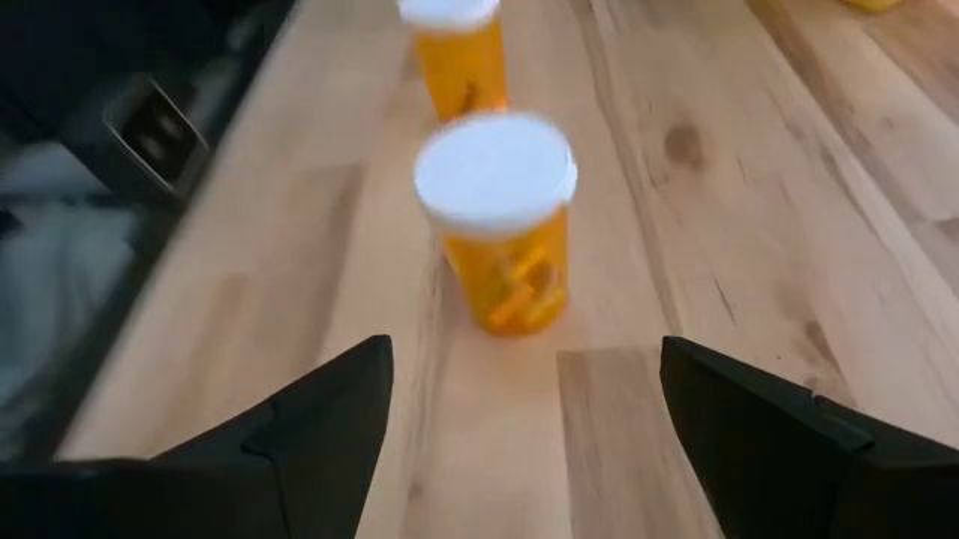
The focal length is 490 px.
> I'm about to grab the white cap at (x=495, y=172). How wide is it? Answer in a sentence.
The width across the white cap at (x=495, y=172) works out to 4.8 cm.
